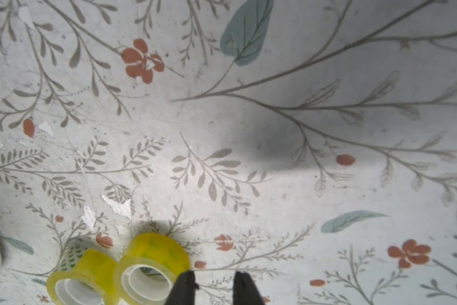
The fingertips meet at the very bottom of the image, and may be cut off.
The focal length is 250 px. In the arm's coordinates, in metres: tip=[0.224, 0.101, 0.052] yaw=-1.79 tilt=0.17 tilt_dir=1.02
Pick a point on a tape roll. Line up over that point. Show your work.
Tape roll: at (154, 260)
Spot straight below the gripper: (232, 206)
Gap right in the picture ≈ -0.043 m
Gap up in the picture ≈ -0.031 m
Picture right, in the arm's axes = (cos(yaw), sin(yaw)) = (cos(-1.79), sin(-1.79)) = (-0.217, -0.976)
Picture up, in the arm's axes = (-sin(yaw), cos(yaw)) = (0.976, -0.217)
Move = gap right × picture right + gap up × picture up = -0.043 × (-0.217, -0.976) + (-0.031) × (0.976, -0.217) = (-0.021, 0.049) m
Goal = tip + move = (0.224, 0.101) + (-0.021, 0.049) = (0.203, 0.150) m
Length of the move = √((-0.021)² + 0.049²) = 0.053 m
Lined up before moving (within 0.02 m)? 0.053 ≥ 0.02, so no
